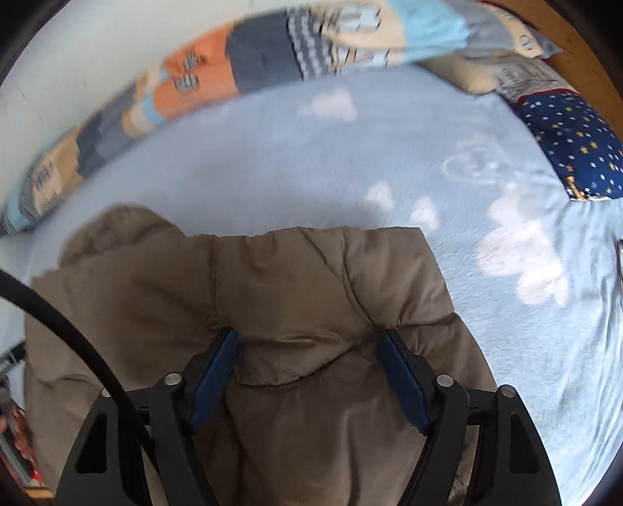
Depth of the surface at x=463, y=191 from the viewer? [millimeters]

Approximately 191 mm.

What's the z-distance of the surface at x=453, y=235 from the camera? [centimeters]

Approximately 17.5 cm.

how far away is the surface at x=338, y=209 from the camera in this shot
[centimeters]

Approximately 20.4 cm.

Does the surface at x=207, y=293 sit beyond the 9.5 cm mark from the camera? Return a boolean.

True

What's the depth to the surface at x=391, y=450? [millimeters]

Approximately 81 mm.

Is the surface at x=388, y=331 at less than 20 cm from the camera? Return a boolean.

True

